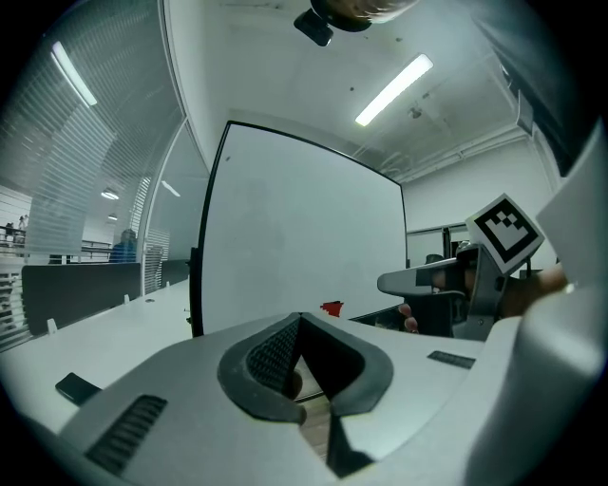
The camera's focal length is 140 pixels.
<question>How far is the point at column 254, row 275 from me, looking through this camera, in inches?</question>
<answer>18 in</answer>
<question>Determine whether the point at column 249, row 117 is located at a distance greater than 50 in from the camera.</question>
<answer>yes</answer>
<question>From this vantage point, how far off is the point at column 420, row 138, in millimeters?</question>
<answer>1617 mm</answer>
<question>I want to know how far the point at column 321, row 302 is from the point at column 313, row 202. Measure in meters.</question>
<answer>0.40 m</answer>
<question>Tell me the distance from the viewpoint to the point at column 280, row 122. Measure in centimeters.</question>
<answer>199 cm</answer>
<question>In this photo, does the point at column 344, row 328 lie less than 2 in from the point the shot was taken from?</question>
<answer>no</answer>
